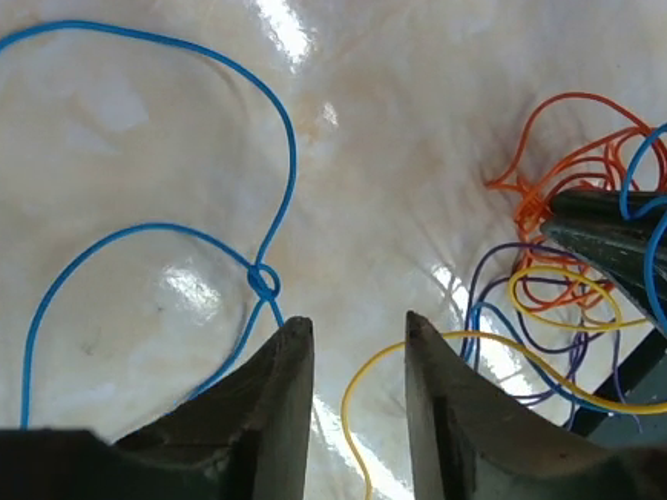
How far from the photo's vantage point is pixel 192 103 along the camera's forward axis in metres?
0.173

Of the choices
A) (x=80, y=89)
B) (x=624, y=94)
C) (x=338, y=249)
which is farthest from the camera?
(x=624, y=94)

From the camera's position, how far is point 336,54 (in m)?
0.188

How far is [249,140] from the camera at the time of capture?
18.4 centimetres

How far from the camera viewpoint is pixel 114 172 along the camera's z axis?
0.556 feet

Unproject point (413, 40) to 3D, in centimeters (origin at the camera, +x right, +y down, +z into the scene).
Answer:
(2.7, -6.9, 19.8)

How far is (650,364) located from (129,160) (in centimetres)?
28.3

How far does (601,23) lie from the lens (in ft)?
0.759

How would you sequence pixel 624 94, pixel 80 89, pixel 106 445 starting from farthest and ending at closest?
pixel 624 94 → pixel 80 89 → pixel 106 445

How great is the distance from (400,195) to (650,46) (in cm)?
13.2

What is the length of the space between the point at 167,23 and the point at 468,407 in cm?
13.1

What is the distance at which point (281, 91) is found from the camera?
18.4 cm

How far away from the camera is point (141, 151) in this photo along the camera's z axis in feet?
0.561

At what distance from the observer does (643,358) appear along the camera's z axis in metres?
0.313

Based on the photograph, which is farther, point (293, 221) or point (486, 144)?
point (486, 144)

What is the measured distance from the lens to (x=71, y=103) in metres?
0.160

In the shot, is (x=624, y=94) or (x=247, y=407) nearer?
(x=247, y=407)

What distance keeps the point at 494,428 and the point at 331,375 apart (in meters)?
0.150

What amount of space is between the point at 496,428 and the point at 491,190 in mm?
165

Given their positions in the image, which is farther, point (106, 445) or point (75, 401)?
point (75, 401)

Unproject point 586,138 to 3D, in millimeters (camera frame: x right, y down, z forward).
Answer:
(106, -46, 246)

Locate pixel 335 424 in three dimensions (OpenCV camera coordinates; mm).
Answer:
(1, 68, 232)

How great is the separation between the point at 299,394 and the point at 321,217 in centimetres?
9.9
